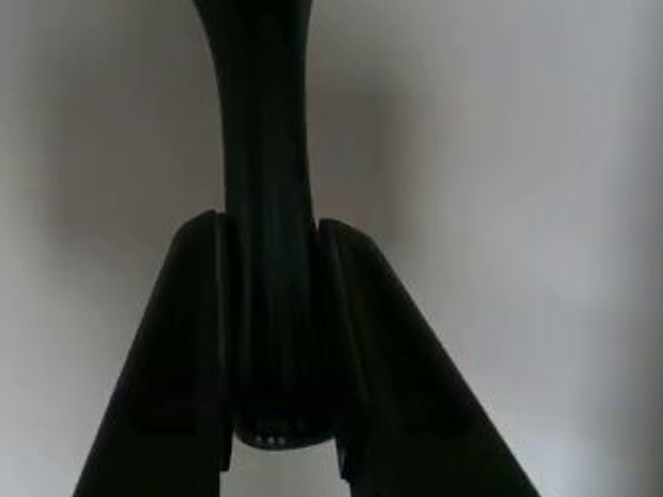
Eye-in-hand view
- how far apart the spot at pixel column 16, row 40 and the spot at pixel column 648, row 412
Answer in centimeters. A rough figure will do. Return JSON.
- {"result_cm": 20}
- how far away is the spot at pixel column 321, row 38 from the spot at pixel column 505, row 270
Answer in centimeters. A rough figure will do. Return JSON.
- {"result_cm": 8}
- Depth reading at the spot at pixel column 505, row 270? Answer in centimeters. A rough figure will do. Return JSON.
- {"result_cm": 19}
- Estimate, in the real 3D scene, the distance from the spot at pixel column 652, row 492 to the spot at pixel column 610, row 16. Answer in centimeters. A rough figure will do. Return JSON.
- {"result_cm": 13}
- What's the depth of the spot at pixel column 648, row 412 in this frame? Answer in centimeters. A rough figure will do. Return JSON.
- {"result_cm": 19}
